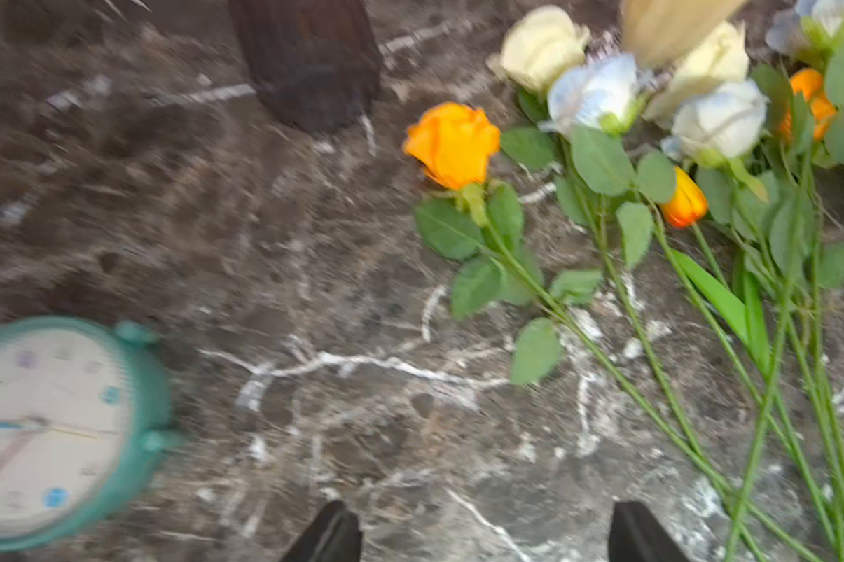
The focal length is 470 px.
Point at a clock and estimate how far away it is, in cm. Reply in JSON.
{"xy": [40, 436], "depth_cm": 28.1}
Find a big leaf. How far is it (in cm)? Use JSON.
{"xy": [451, 232], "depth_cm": 36.8}
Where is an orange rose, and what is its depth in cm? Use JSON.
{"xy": [455, 138], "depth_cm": 34.4}
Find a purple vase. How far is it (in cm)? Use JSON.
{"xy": [297, 7], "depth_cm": 27.6}
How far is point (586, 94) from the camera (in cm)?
35.1
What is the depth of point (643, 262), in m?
0.388
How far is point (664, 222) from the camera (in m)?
0.400
